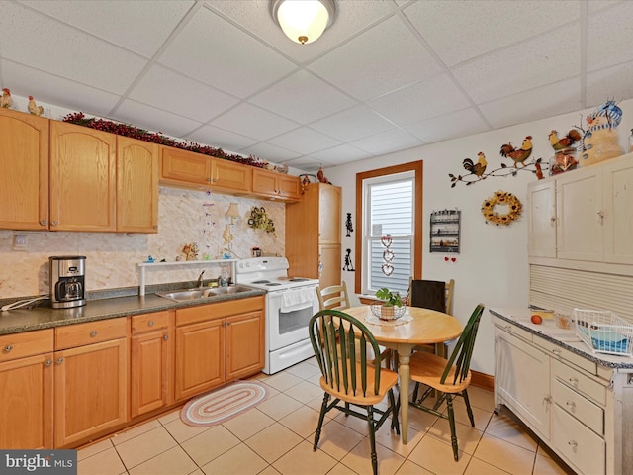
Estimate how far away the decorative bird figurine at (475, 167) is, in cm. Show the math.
Edges: (480, 151), (480, 177)
True span ≈ 26.6 cm
Span in the image = 177 - 151 = 26 px
Focal length ≈ 290 px
Depth = focal length * true span / span in the image = 290 * 26.6 / 26 = 296.7 cm
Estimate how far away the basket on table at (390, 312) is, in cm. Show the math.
Edges: (370, 308), (406, 310)
True span ≈ 29.5 cm
Span in the image = sqrt((406 - 370)^2 + (310 - 308)^2) = 36 px
Depth = focal length * true span / span in the image = 290 * 29.5 / 36 = 237.6 cm
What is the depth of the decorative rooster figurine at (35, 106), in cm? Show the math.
Edges: (28, 97), (43, 113)
True span ≈ 15.8 cm
Span in the image = sqrt((43 - 28)^2 + (113 - 97)^2) = 22 px
Depth = focal length * true span / span in the image = 290 * 15.8 / 22 = 208.3 cm
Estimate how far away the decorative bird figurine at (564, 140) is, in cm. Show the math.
Edges: (548, 140), (581, 138)
True span ≈ 27.9 cm
Span in the image = sqrt((581 - 548)^2 + (140 - 138)^2) = 33 px
Depth = focal length * true span / span in the image = 290 * 27.9 / 33 = 245.2 cm
